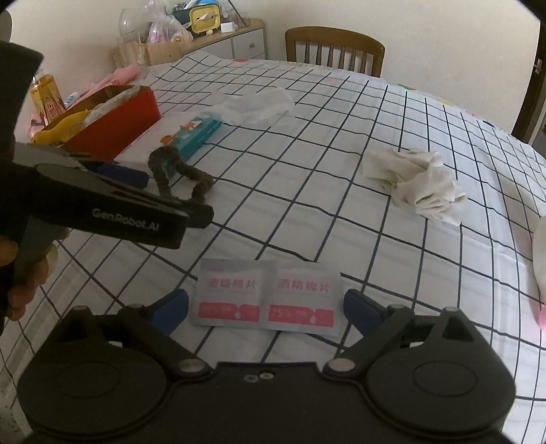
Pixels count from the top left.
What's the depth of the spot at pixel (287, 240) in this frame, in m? 0.186 m
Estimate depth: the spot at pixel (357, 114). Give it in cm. 30.4 cm
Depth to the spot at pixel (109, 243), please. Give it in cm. 19.4 cm
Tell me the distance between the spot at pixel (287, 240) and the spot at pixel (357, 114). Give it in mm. 231 mm
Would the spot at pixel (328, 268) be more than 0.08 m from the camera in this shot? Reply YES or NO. YES
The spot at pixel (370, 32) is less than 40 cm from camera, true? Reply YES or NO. NO
